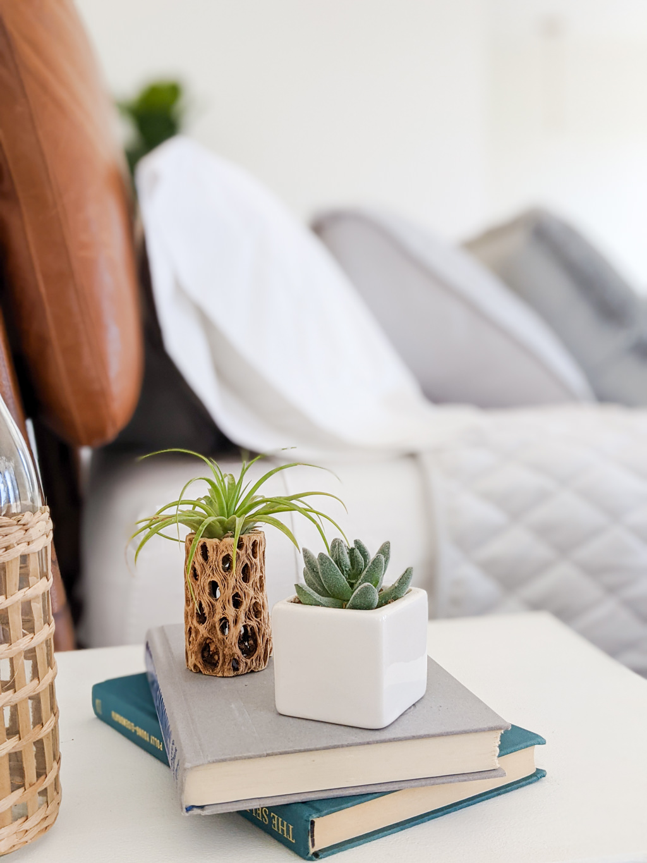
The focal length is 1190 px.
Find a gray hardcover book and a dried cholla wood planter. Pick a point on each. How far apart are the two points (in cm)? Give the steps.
Gray hardcover book: at (306, 751), depth ~ 56.8 cm
Dried cholla wood planter: at (228, 607), depth ~ 65.1 cm
Gap across the image ~ 7.1 cm
Depth gap = 65.1 - 56.8 = 8.3 cm
Total distance = sqrt(gap across the image**2 + depth gap**2) = sqrt(7.1**2 + 8.3**2) = 10.9 cm
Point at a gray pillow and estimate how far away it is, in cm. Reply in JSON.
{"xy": [450, 316], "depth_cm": 145.8}
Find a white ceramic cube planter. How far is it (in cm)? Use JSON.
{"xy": [349, 660], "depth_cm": 58.7}
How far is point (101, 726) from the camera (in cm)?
70.2
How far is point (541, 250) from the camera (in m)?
1.74
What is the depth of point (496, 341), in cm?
145.7
